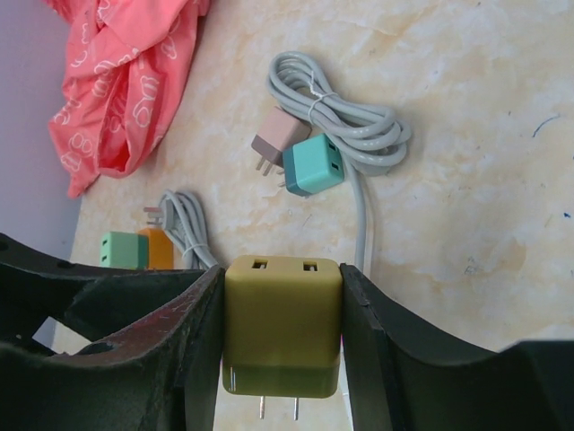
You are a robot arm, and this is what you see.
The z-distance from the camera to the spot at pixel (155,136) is 0.526m.
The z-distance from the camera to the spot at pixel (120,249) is 0.427m.
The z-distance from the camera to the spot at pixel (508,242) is 0.239m.
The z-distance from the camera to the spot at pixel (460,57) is 0.280m.
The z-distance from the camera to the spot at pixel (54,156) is 0.687m.
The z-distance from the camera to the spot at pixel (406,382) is 0.064m.
